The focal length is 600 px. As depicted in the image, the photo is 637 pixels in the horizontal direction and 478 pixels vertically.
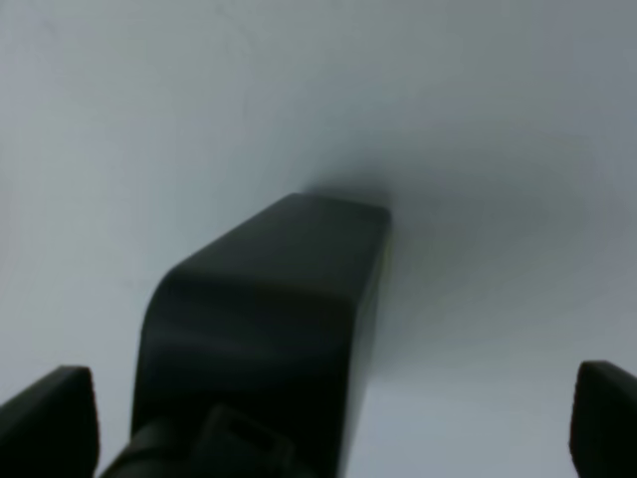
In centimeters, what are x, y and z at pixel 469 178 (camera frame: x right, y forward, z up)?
(4.6, 18.3, 2.0)

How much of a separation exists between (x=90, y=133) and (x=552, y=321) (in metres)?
0.16

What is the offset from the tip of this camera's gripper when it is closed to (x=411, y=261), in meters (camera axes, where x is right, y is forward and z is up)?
(0.026, 0.071, 0.025)

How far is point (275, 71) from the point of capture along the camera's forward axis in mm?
187

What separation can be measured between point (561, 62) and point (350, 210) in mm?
73

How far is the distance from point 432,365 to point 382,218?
55mm

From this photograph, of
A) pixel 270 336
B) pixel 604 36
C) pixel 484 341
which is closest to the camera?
pixel 270 336

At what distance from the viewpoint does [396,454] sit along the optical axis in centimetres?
20.5

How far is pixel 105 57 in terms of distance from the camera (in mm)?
196

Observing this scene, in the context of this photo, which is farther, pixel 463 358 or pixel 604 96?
pixel 463 358

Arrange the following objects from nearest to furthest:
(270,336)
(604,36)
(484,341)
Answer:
1. (270,336)
2. (604,36)
3. (484,341)

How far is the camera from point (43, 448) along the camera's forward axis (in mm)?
97

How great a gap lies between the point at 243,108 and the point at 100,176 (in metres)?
0.06

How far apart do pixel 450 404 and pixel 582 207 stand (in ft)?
0.24

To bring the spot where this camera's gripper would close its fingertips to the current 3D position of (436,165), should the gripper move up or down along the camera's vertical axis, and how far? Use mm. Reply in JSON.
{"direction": "up", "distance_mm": 55}

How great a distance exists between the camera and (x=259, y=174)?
19.4cm

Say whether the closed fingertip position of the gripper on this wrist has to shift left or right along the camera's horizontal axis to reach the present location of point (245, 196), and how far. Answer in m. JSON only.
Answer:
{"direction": "left", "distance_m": 0.028}

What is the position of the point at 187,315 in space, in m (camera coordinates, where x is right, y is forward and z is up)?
(-0.021, 0.096, -0.011)

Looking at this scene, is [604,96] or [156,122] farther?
[156,122]

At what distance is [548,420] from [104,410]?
15.4cm

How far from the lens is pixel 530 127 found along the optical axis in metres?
0.18

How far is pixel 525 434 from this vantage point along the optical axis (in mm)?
195

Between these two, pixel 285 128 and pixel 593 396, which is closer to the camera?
pixel 593 396

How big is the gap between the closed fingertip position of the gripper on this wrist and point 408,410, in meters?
0.09

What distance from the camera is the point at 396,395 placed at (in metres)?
0.20

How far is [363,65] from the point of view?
0.597ft

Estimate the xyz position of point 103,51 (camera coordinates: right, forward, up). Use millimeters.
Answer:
(-69, 195, 62)
